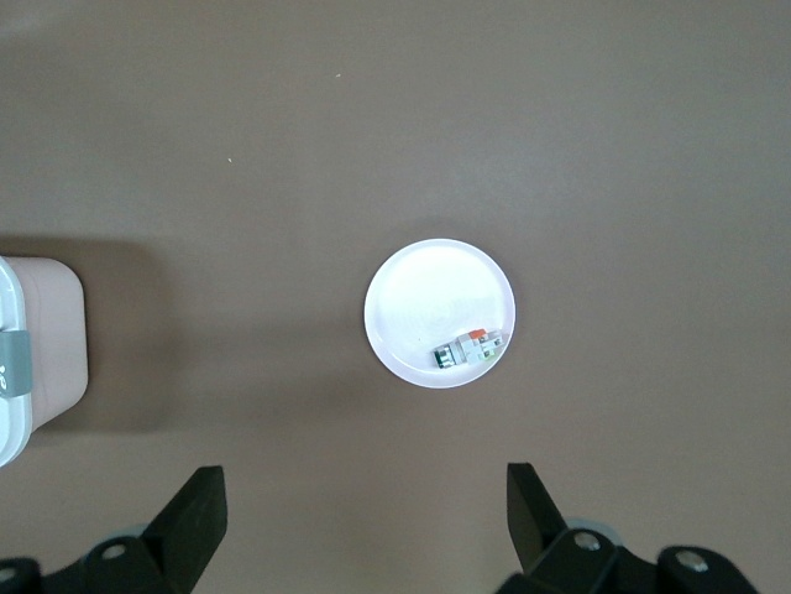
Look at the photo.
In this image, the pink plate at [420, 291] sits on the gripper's right.
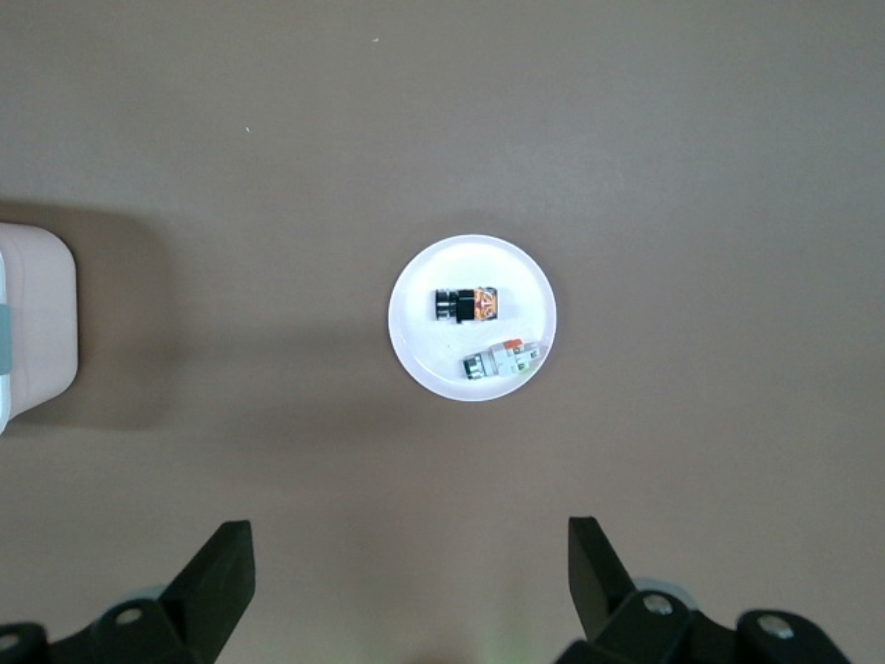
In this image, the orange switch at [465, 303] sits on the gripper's right.
